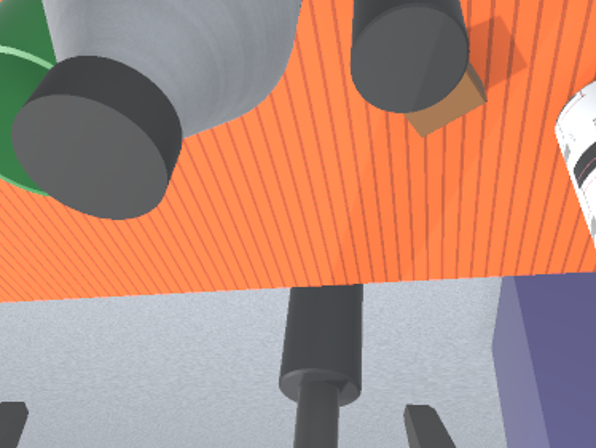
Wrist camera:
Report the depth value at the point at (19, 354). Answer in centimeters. 204.5 centimeters
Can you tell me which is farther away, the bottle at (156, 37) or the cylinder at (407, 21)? The cylinder
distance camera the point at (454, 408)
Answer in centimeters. 201.7 centimeters
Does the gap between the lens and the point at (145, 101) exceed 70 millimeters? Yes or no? Yes
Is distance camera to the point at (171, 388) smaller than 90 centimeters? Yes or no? No
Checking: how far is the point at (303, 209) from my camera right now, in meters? 0.381 meters
